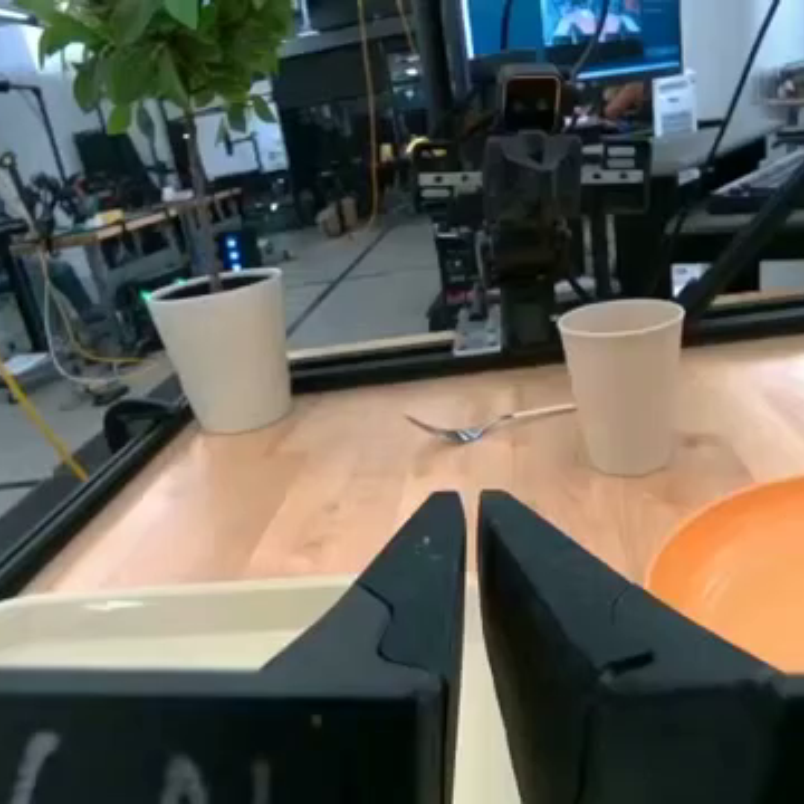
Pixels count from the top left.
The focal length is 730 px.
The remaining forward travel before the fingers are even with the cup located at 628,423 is 372 millimetres.
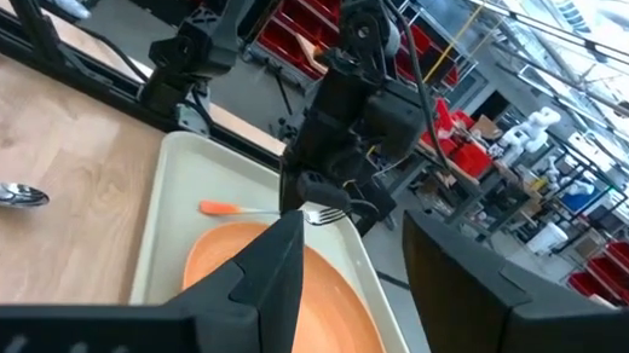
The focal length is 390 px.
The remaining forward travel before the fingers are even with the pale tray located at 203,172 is 383 millimetres.
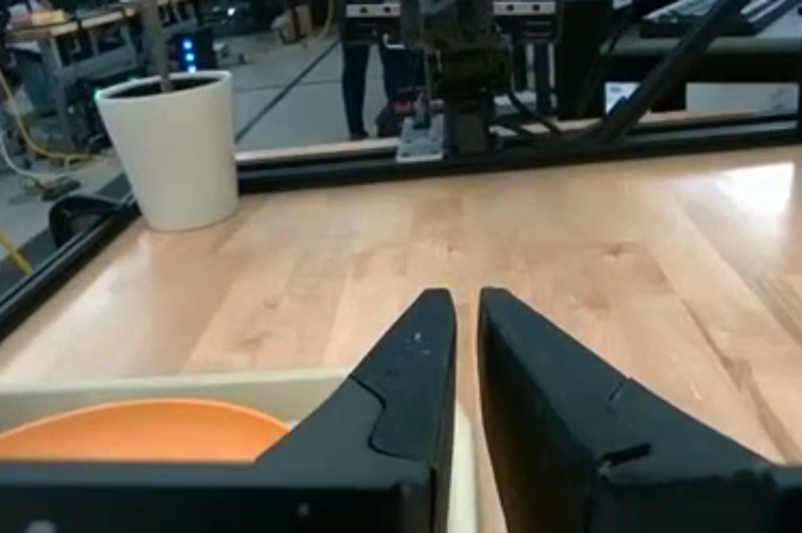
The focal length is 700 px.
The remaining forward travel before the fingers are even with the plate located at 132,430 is 213 millimetres.
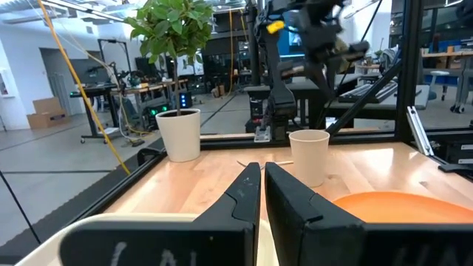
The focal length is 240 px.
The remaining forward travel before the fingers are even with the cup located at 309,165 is 360 millimetres.
